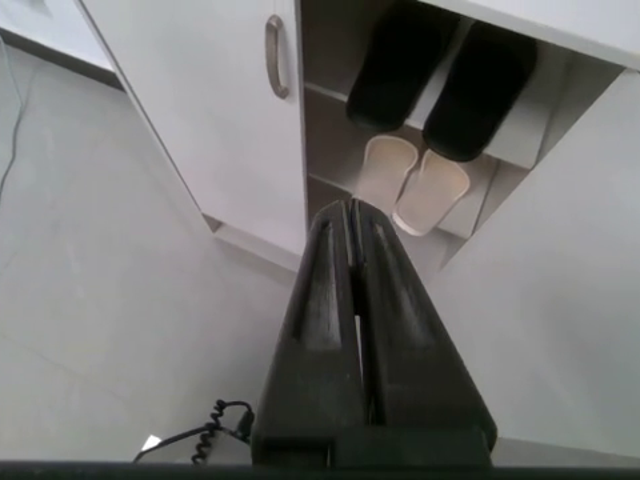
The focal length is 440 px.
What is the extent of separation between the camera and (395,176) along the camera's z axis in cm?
73.0

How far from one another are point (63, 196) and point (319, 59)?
3.017 feet

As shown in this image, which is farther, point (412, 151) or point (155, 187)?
point (155, 187)

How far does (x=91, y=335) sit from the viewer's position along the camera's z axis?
1.062 meters

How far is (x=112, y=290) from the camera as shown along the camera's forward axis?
1088 millimetres

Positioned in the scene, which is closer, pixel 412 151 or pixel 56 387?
pixel 412 151

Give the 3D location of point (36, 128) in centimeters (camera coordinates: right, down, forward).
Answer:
(-81.8, -32.1, 122.7)

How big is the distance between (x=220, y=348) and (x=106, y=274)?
36.0 centimetres

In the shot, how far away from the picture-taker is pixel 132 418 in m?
1.006

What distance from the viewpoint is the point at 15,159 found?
3.956 feet

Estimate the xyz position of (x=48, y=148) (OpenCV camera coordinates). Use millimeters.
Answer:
(-768, -258, 1206)

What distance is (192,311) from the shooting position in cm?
106.2

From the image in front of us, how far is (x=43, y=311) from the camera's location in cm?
108.4

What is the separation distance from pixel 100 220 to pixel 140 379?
428 millimetres

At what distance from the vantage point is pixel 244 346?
40.67 inches

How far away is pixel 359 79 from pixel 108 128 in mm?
935

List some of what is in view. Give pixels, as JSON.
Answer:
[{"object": "open door", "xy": [602, 267]}]
